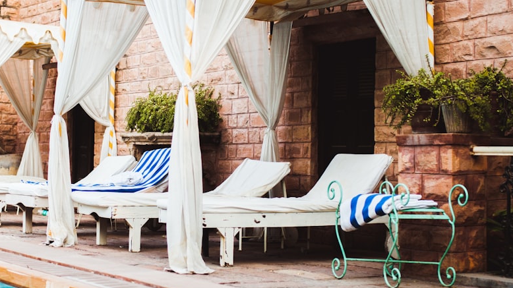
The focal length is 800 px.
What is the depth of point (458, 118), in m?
6.605
